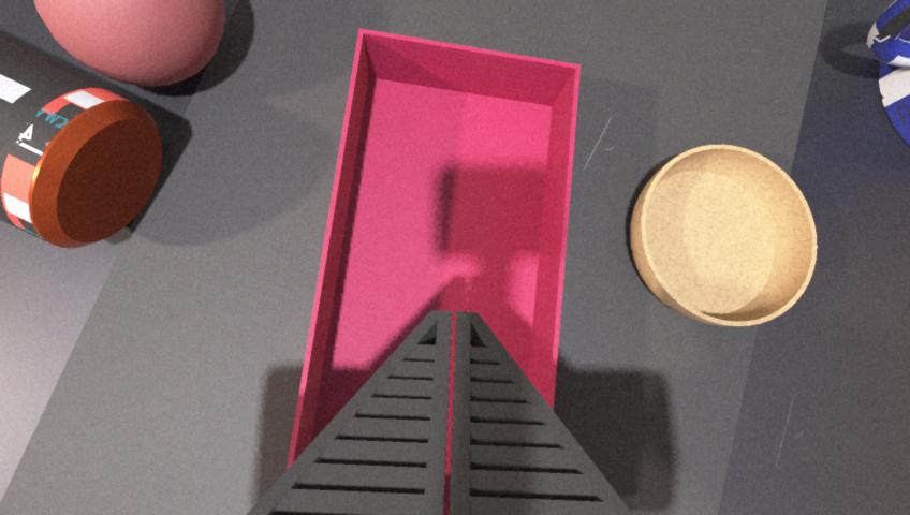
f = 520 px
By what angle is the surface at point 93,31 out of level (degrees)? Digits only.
53

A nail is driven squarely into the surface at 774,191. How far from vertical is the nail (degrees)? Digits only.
81

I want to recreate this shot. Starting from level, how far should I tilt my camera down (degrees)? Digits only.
79

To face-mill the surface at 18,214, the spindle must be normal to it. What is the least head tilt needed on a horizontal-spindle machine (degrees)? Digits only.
36

